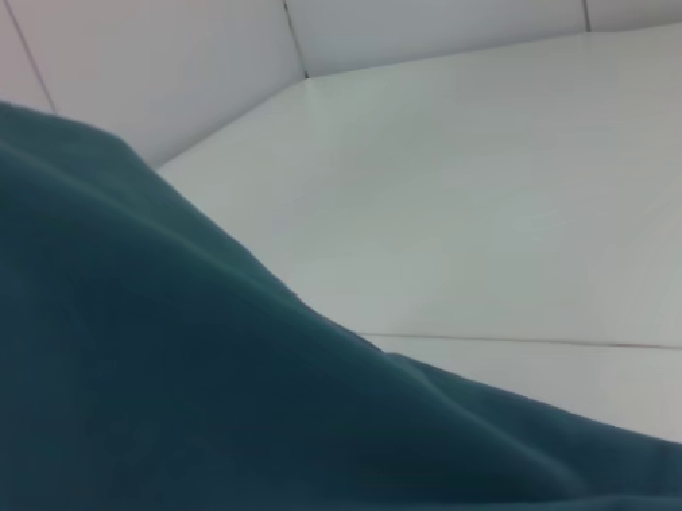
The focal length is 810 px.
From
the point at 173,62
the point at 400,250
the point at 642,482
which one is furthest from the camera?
the point at 173,62

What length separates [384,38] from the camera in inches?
40.30

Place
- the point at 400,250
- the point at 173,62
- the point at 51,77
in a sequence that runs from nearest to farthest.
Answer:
the point at 400,250
the point at 51,77
the point at 173,62

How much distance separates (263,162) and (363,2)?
32.0cm

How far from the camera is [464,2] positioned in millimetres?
947

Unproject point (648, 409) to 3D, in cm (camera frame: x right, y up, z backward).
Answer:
(12.1, -6.0, -32.2)

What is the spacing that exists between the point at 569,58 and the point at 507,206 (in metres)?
0.36

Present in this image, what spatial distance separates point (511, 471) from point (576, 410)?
0.06 m

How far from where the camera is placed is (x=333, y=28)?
105.6 cm

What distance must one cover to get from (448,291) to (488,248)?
0.05 metres

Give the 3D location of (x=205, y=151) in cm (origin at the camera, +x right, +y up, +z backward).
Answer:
(-15.1, 11.6, -91.6)

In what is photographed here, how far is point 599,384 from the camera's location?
344 millimetres

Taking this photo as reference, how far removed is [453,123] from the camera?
0.75 meters

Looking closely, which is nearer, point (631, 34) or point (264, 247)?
point (264, 247)

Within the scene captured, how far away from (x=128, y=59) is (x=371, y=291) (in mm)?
511

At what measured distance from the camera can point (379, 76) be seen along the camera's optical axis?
1.00 metres

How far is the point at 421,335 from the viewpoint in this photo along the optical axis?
0.42m

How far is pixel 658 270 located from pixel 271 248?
0.28 meters

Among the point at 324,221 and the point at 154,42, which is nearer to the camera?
the point at 324,221

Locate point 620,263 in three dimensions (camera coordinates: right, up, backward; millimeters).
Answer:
(148, -4, -430)

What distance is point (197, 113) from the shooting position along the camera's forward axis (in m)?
0.96

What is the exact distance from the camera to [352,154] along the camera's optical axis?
751 millimetres

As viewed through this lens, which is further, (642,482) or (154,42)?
(154,42)
